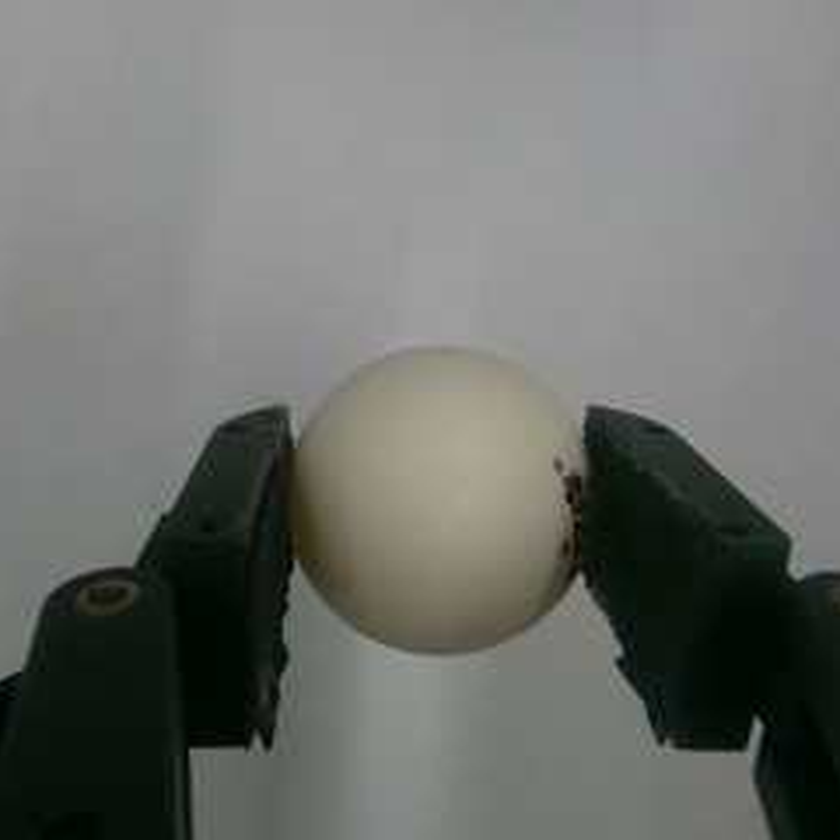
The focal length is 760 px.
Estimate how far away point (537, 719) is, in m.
0.190
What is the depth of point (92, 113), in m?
0.213
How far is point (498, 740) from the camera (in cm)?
18.9
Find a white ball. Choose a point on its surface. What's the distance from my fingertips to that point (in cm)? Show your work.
Where the fingertips would meet: pixel (436, 470), depth: about 11.4 cm
White ball: pixel (439, 460), depth: about 7.9 cm
Forward = object depth - fingertip depth = 7.9 - 11.4 = -3.5 cm
Right of the fingertips: about -0.3 cm
Down from the fingertips: about -0.3 cm
Total distance = sqrt(forward^2 + right^2 + down^2) = sqrt((-3.5)^2 + (-0.3)^2 + (-0.3)^2) = 3.5 cm
